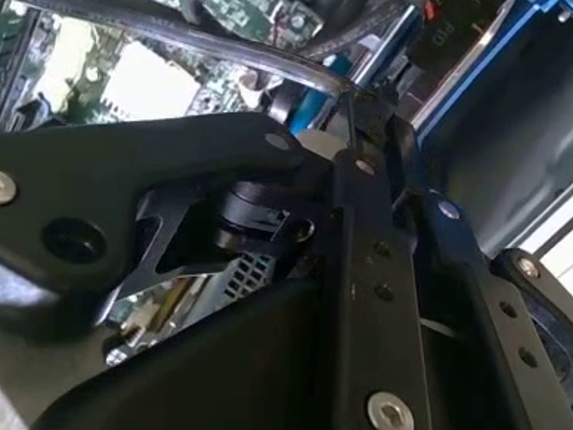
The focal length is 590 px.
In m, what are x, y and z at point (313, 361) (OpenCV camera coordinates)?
(0.004, 0.019, 0.077)

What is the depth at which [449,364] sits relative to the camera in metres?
0.085

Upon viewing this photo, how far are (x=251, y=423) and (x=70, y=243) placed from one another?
0.031 metres

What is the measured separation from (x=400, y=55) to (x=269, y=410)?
0.125 m

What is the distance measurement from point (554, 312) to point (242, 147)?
0.063 meters

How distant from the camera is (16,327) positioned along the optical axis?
2.80 inches

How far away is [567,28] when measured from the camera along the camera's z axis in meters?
0.236

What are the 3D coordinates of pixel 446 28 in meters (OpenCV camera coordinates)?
(0.042, -0.049, 0.146)

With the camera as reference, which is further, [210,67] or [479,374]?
[210,67]

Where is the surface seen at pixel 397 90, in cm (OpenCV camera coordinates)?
(3.4, -3.7, 17.1)

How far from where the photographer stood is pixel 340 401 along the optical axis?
0.213 ft

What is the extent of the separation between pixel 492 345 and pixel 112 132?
0.211 ft

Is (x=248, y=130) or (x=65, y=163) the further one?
(x=248, y=130)

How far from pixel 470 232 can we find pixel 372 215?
0.080 feet

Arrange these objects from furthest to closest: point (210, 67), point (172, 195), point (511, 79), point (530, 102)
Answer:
point (210, 67) → point (511, 79) → point (530, 102) → point (172, 195)

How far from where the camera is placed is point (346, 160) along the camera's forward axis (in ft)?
0.382

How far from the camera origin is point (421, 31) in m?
0.153

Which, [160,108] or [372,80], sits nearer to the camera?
[372,80]

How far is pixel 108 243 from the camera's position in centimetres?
7.4

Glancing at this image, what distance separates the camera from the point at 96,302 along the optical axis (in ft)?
0.233

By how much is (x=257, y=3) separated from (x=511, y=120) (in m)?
0.144

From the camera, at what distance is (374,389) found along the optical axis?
0.068 meters

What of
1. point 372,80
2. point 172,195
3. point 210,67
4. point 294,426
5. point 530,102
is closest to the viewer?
point 294,426
